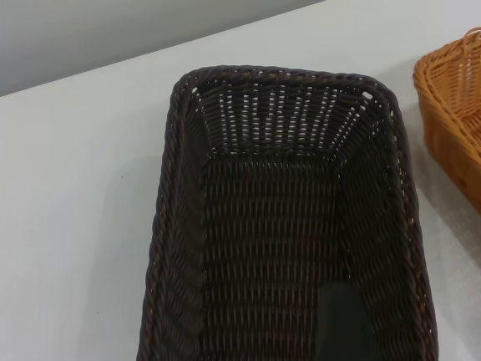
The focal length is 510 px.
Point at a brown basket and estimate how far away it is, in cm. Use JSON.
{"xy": [287, 195], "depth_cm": 52.4}
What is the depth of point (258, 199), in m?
0.520
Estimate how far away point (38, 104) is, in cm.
58.0
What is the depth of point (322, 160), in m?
0.547
